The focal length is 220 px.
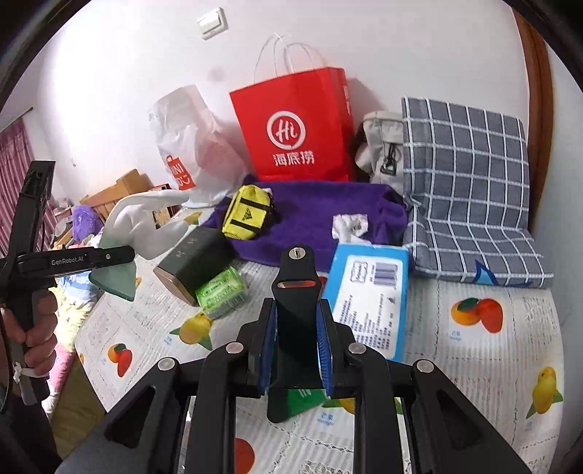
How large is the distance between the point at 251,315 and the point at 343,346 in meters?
0.24

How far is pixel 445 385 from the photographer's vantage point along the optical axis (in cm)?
5.2

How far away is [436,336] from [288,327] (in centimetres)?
20.1

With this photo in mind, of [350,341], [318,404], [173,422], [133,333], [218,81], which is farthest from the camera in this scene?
[218,81]

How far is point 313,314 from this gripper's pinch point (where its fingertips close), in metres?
0.01

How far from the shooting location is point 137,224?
19.9 cm

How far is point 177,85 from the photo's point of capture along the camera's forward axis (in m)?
0.51

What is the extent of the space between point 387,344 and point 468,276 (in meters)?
0.17

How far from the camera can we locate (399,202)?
1.178 ft

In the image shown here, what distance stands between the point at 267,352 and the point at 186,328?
0.28 m

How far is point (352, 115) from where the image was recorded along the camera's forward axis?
45.0 centimetres

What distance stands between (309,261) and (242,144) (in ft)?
1.95

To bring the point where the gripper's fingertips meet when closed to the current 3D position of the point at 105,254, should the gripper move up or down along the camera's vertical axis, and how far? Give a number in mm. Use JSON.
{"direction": "up", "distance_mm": 30}

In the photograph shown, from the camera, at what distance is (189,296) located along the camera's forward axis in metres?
0.32

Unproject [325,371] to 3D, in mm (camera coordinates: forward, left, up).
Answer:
(75, -11, -46)

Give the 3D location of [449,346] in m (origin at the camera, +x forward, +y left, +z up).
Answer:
(0.195, -0.176, -0.113)

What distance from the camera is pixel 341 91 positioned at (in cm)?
36.3

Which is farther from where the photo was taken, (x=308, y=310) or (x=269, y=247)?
(x=269, y=247)

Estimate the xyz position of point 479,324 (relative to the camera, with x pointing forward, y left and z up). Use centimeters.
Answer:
(19.7, -22.7, -9.5)

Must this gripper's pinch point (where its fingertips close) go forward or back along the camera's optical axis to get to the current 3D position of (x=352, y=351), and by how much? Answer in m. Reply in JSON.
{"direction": "back", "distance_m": 0.054}

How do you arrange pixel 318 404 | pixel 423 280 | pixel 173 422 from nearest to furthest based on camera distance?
pixel 173 422 → pixel 318 404 → pixel 423 280

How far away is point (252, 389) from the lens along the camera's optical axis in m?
0.07

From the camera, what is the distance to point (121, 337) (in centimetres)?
29.6

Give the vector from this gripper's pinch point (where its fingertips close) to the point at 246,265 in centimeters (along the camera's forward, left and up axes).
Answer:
(24.6, 8.5, 0.8)

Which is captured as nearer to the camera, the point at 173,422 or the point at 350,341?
the point at 173,422

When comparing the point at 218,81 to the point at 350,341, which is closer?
the point at 350,341

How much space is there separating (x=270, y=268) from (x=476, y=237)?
349mm
